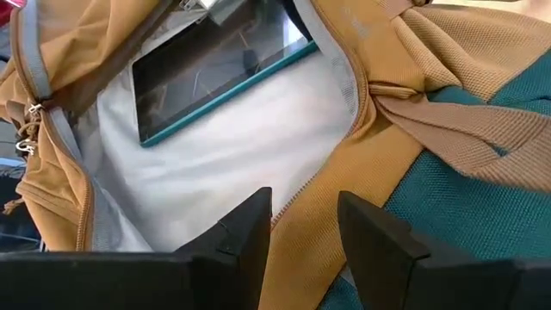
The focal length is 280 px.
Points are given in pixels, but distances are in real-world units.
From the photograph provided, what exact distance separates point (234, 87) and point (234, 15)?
0.080 meters

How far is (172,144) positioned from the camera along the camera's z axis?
0.776 feet

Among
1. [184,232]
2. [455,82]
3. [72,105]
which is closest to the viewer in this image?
[455,82]

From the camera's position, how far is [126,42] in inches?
10.58

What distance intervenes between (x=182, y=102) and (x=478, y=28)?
222 millimetres

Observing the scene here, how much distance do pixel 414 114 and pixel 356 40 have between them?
0.187 feet

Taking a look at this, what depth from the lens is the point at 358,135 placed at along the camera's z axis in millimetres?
150

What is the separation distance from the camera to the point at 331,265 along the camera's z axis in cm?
12.7

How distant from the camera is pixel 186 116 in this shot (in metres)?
0.231

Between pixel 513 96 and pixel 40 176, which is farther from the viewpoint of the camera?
pixel 40 176

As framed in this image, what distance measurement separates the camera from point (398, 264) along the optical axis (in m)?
0.063

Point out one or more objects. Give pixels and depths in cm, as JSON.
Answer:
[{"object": "teal-edged dark tablet", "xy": [219, 72], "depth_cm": 24.2}]

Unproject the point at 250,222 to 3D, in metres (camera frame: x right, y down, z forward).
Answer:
(-0.007, 0.018, 0.076)

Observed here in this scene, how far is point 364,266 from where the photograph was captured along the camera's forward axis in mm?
81

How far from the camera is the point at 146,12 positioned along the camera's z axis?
0.256 metres

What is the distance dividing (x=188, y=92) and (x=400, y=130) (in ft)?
0.612

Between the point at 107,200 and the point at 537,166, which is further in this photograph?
the point at 107,200

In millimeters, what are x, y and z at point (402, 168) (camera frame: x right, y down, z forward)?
(60, 5, 133)
